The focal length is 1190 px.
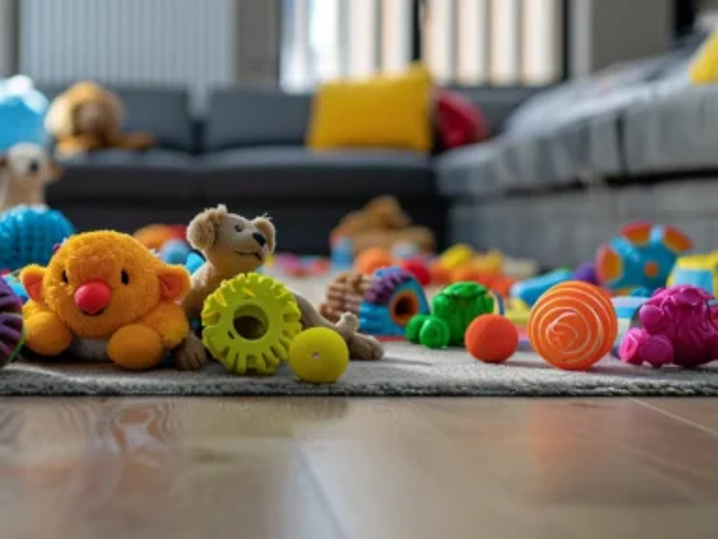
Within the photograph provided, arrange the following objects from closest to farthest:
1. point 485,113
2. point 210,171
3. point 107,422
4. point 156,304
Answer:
point 107,422
point 156,304
point 210,171
point 485,113

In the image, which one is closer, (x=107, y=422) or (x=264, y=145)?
(x=107, y=422)

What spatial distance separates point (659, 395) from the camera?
4.01ft

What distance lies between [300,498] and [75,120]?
386 cm

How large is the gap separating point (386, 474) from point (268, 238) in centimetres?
67

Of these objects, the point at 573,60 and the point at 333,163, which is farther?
the point at 573,60

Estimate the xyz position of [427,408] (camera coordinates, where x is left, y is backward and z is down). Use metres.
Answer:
(-0.06, -1.11, 0.13)

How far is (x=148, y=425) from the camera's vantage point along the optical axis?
3.22ft

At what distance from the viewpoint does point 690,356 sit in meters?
1.42

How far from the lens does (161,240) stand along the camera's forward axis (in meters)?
3.06

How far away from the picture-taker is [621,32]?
240 inches

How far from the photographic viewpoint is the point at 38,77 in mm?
5935

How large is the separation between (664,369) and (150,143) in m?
3.44

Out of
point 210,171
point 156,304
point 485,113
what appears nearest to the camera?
point 156,304

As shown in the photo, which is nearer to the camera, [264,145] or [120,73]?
[264,145]

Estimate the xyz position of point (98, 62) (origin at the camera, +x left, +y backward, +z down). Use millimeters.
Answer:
(1351, -6088, -1072)

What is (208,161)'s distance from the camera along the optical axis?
4.34 metres

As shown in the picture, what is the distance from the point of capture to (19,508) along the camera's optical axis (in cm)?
70

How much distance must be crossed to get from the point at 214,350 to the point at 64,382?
7.2 inches

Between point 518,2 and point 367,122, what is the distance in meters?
1.99

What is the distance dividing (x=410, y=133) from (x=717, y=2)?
188cm

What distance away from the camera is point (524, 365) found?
143 cm

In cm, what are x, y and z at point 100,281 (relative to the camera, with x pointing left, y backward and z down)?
(29, -134, 1)
